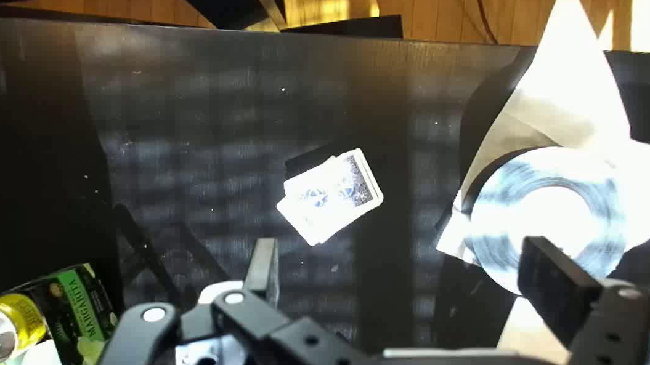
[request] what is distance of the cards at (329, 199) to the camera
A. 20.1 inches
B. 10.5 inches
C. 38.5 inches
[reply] A
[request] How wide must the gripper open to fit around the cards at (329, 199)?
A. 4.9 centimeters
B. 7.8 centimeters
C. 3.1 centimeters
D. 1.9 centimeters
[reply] B
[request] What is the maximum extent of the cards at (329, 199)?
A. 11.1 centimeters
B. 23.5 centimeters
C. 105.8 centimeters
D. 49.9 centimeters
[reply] A
